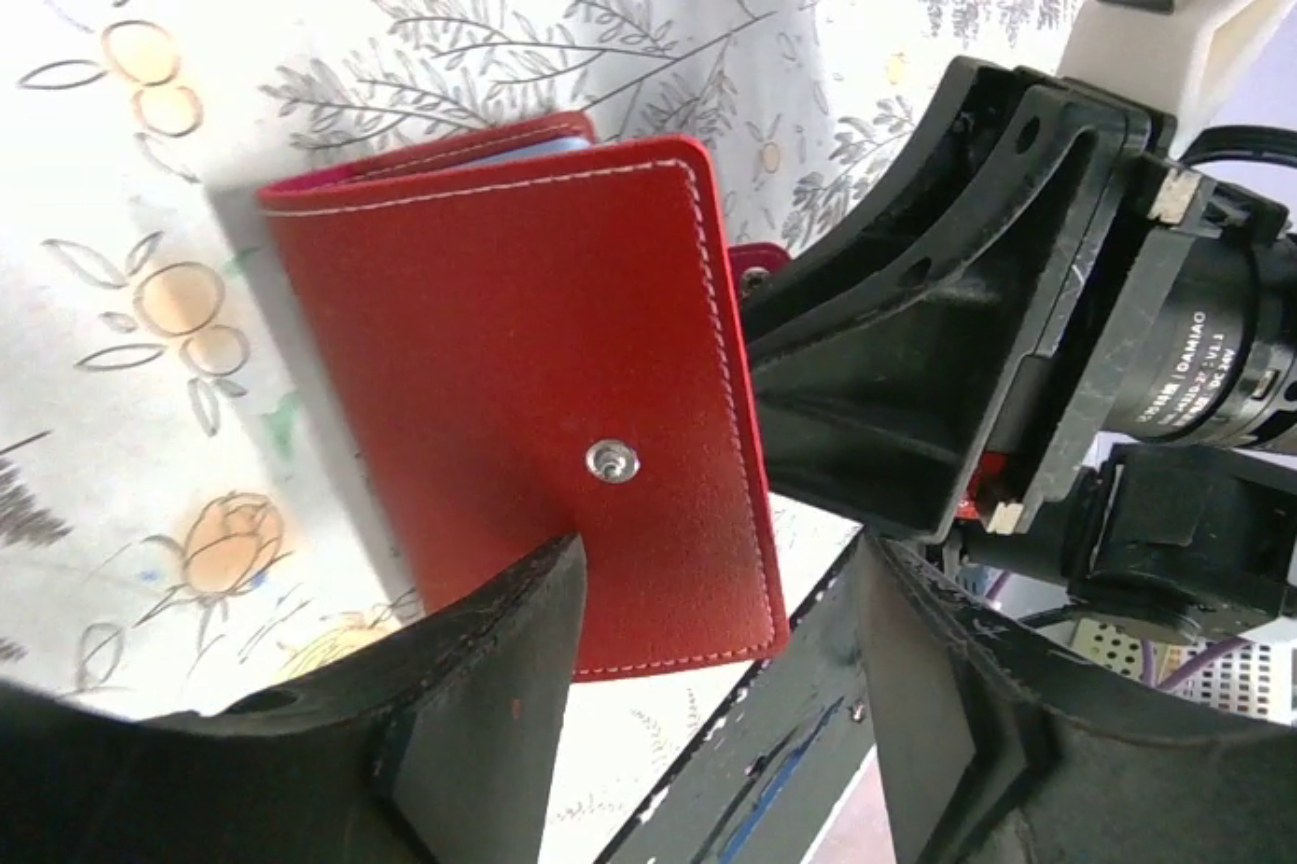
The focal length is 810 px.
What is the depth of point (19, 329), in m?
0.12
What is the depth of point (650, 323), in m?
0.13
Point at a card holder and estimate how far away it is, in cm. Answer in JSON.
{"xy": [512, 280], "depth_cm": 12.6}
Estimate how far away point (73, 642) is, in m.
0.13
